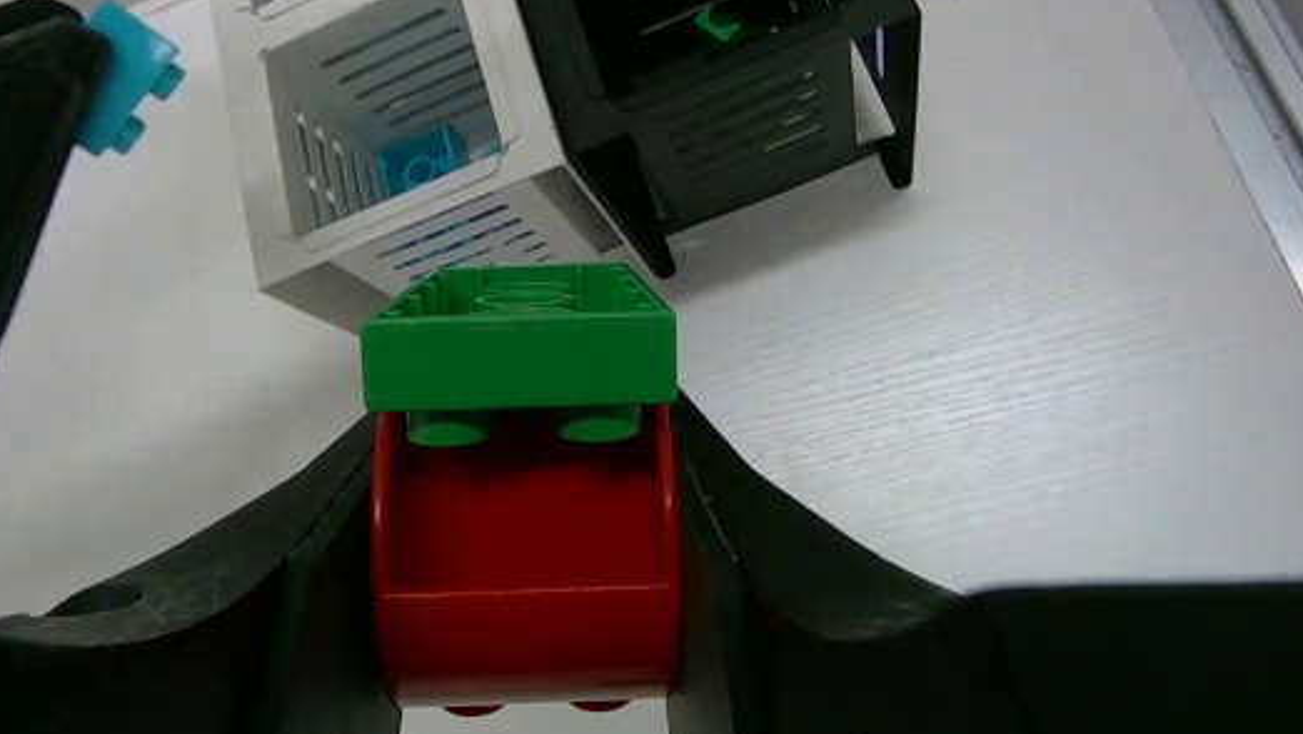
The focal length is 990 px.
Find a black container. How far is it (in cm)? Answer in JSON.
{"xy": [757, 111], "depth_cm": 32.2}
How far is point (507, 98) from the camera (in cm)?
30.5
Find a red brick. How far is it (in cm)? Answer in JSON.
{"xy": [525, 572], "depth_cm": 10.4}
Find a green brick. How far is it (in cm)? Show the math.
Pixel: (522, 335)
Edge pixels: (359, 342), (676, 331)
Span in the image = √((676 - 359)² + (342 - 331)²) = 317 px
Actual span ≈ 3.2 cm
Distance = focal length × actual span / span in the image = 990 × 3.2 / 317 = 10.0 cm
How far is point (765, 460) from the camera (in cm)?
37.8
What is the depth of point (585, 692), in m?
0.107
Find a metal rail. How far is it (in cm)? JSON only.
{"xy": [1241, 148], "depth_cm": 37.6}
